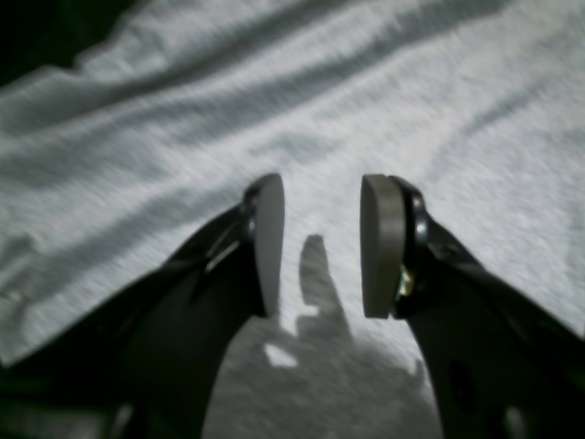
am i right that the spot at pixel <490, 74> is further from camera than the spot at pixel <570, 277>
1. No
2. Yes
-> 2. Yes
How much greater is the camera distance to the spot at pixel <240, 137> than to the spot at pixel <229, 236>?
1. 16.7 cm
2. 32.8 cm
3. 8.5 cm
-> 1. 16.7 cm
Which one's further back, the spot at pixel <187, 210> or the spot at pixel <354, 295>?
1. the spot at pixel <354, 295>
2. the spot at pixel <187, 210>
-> 2. the spot at pixel <187, 210>
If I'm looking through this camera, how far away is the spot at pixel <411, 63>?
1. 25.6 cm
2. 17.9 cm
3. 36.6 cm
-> 1. 25.6 cm
